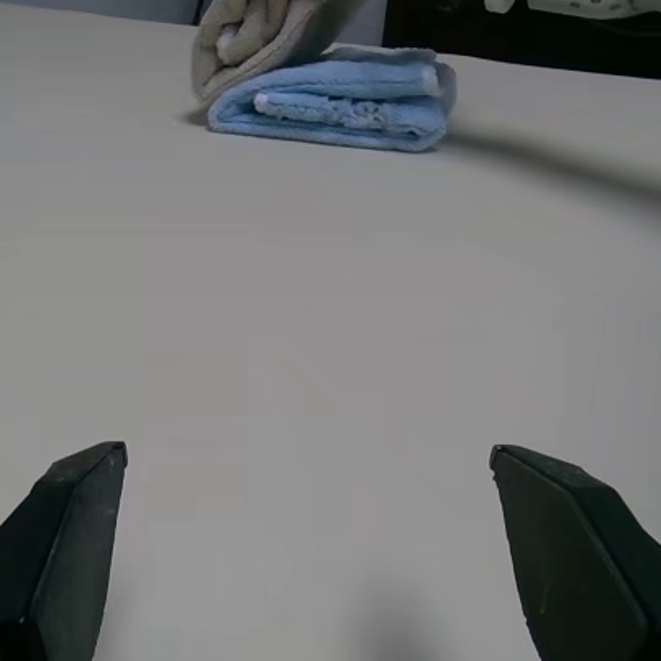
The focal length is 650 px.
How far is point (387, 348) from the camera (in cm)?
28.0
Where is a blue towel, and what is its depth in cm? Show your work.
Position in the image: (373, 99)
Edges: (235, 86), (453, 103)
Apparent size = sqrt((453 - 235)^2 + (103 - 86)^2) = 219 px
True size: about 15.9 cm
Depth = focal length * true size / apparent size = 650 * 15.9 / 219 = 47.2 cm
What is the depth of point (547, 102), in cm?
61.1
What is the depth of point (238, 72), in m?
0.474
